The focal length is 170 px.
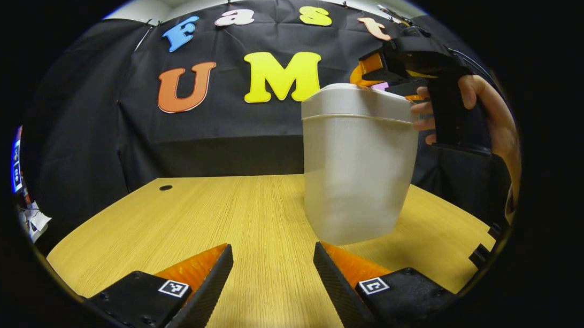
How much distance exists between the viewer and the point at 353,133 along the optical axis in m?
0.203

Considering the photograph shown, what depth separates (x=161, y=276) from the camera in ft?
0.196

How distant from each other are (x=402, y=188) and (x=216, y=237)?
13.27 inches

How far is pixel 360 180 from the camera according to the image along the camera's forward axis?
221 mm

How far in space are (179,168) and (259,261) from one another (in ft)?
1.964

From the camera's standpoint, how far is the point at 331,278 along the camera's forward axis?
9.0 centimetres

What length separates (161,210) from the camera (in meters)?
0.315

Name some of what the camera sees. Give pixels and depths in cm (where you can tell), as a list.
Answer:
- lit screen (16, 164)
- black cloth wall (94, 130)
- pale wood-grain tabletop (212, 220): 30.7 cm

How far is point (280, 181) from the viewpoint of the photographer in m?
0.581

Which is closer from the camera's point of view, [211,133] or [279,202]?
[279,202]

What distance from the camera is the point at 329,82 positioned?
2.128ft

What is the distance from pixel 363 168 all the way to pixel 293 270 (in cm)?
18.6

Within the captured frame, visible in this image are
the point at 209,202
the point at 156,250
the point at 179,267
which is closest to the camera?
the point at 179,267

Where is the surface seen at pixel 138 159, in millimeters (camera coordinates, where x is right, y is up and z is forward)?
(-709, 46, 560)

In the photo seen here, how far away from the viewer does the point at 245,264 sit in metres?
0.198

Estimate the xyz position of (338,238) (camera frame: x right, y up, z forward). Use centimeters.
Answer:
(8.0, -13.6, 24.9)

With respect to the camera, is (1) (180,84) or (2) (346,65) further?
(2) (346,65)

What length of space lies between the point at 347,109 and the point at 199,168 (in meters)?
0.618
